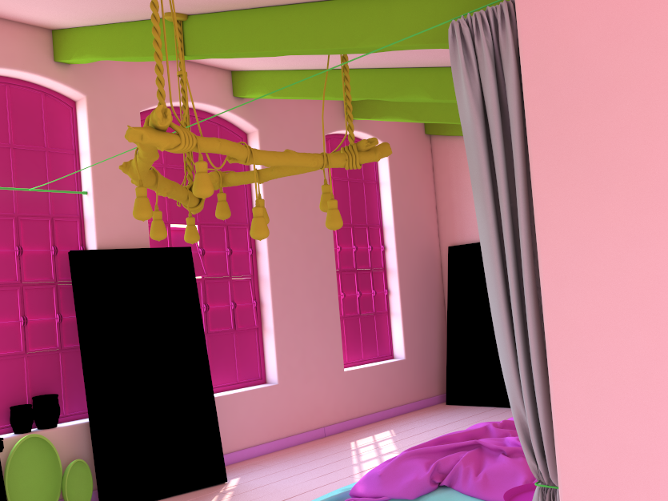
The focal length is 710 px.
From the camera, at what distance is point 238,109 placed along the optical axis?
7.74 meters

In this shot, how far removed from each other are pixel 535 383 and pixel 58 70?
513 centimetres

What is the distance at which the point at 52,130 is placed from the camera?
6.37 metres

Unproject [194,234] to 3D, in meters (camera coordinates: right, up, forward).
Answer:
(-0.92, 0.11, 4.64)

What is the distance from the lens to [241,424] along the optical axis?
24.0 ft

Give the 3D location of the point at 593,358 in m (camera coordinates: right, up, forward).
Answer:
(0.98, -0.41, 2.67)

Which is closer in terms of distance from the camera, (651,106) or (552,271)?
(651,106)

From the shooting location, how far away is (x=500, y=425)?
5.68 metres

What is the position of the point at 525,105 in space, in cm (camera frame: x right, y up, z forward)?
(76, 58, 286)

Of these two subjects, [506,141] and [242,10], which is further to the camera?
[242,10]

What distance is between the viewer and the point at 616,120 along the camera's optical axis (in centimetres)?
261

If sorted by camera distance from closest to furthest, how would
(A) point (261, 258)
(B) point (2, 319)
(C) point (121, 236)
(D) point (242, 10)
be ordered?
(D) point (242, 10), (B) point (2, 319), (C) point (121, 236), (A) point (261, 258)

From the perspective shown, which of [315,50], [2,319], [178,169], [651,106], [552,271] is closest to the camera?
[651,106]

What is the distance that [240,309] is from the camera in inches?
304

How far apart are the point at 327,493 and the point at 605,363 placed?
3.68 metres

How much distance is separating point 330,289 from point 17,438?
3967 mm

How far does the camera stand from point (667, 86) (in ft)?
8.18

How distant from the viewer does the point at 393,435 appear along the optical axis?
26.0 ft

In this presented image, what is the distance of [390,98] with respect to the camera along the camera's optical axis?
626 centimetres

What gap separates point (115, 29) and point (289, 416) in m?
4.38

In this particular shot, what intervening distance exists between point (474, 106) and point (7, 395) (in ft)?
15.3

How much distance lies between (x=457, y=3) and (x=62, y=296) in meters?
4.41

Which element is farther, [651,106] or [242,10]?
[242,10]
